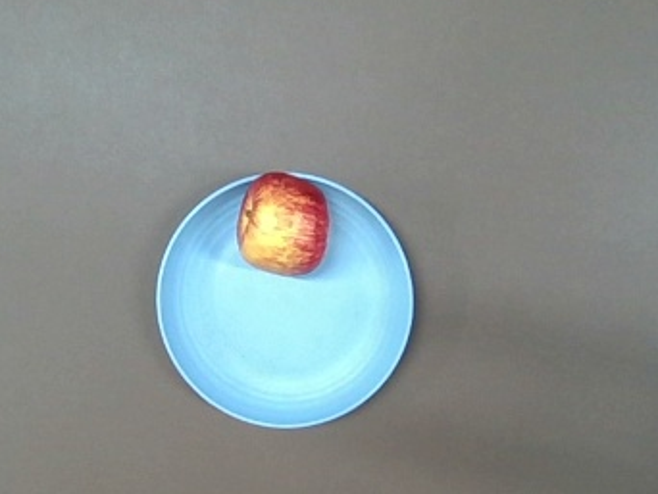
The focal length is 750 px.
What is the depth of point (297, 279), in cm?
59.9
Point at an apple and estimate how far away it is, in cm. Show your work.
Position in the image: (285, 225)
Opposite edges: (274, 271), (295, 177)
Apparent size = √((295 - 274)² + (271 - 177)²) = 96 px
Actual size ≈ 6.9 cm
Distance from the camera = focal length · actual size / apparent size = 750 · 6.9 / 96 = 53.9 cm
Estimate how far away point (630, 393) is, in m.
0.610
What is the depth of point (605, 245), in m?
0.589
